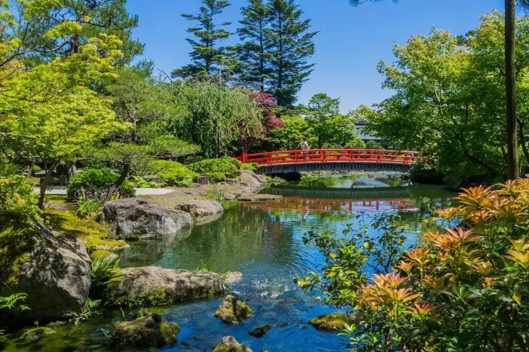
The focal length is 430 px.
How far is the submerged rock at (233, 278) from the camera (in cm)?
840.6
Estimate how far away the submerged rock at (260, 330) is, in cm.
587.9
